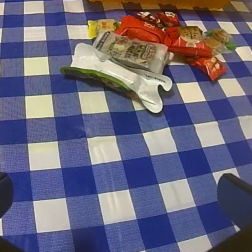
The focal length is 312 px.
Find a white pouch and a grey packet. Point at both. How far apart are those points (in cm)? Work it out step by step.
White pouch: at (119, 78), depth ≈ 31.3 cm
Grey packet: at (133, 51), depth ≈ 33.8 cm
Gap in the image plane ≈ 3.5 cm
Depth gap = 33.8 - 31.3 = 2.5 cm
Total distance = sqrt(gap in the image plane^2 + depth gap^2) = sqrt(3.5^2 + 2.5^2) = 4.3 cm
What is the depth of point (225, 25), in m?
0.43
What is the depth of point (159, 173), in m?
0.27
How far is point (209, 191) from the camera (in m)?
0.27
